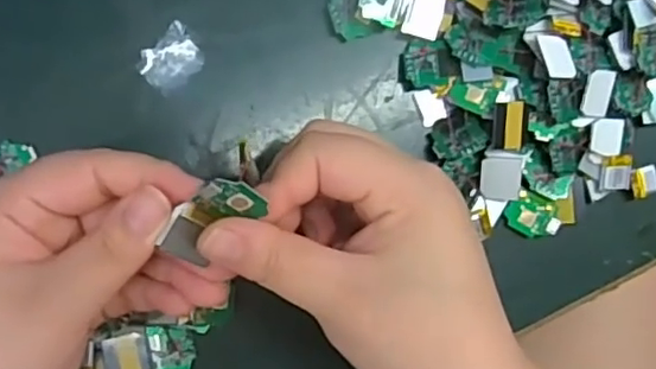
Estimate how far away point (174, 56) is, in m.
0.304
